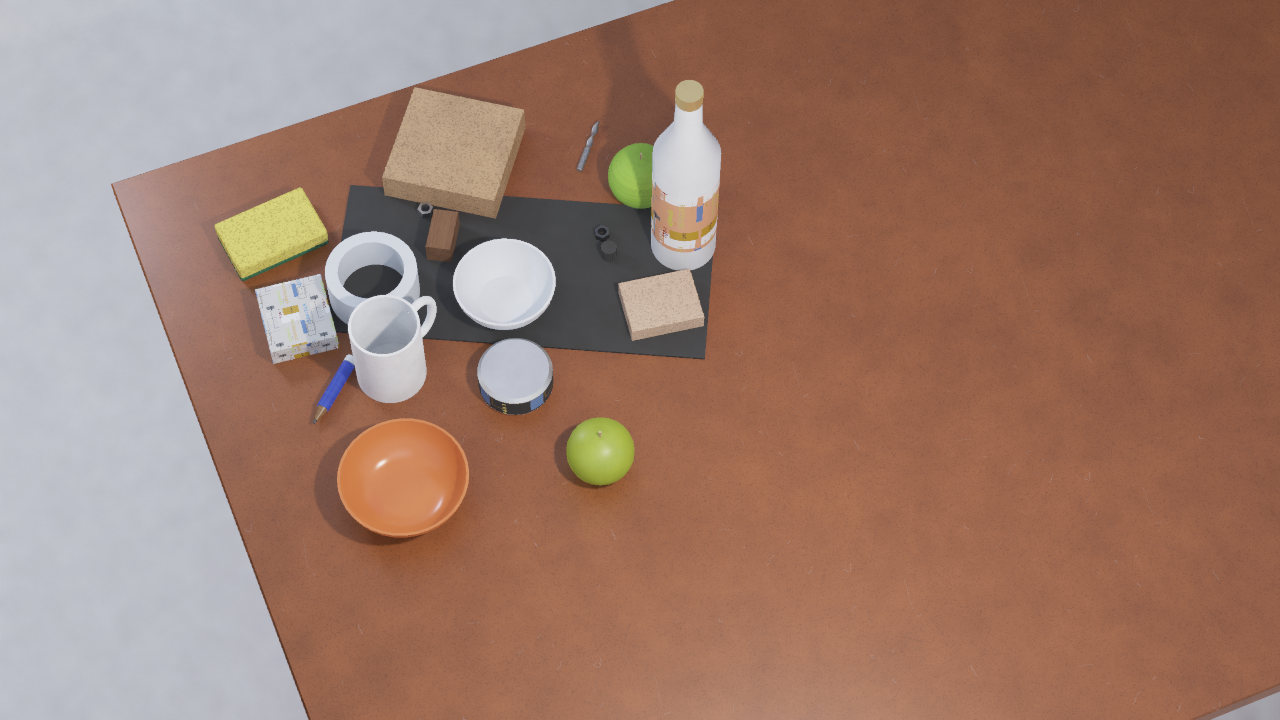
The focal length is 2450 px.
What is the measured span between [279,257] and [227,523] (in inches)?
32.08

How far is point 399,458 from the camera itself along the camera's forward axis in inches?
107.24

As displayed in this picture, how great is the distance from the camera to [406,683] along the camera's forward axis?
2.597 meters

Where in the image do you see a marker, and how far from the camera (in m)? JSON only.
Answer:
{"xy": [334, 387], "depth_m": 2.760}

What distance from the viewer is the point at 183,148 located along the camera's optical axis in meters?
3.882

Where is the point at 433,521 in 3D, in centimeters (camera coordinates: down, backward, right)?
(17.7, -267.7, -22.6)

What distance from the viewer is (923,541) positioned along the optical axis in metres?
2.685

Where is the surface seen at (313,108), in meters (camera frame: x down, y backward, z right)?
(-0.403, -3.923, -0.524)

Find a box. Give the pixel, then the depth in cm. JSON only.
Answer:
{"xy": [661, 304], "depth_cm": 280.5}

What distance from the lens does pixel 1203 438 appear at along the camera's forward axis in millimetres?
2751

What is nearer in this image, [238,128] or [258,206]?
[258,206]

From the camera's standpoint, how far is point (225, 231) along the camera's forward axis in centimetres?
284.9

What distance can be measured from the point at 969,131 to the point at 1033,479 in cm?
47.4

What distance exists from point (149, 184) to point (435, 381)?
17.40 inches

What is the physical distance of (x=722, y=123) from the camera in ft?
9.720

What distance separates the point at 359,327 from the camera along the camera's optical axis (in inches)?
107.70

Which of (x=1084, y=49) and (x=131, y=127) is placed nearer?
(x=1084, y=49)

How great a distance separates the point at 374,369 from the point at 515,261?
0.237 metres

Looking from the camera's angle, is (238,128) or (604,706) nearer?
(604,706)
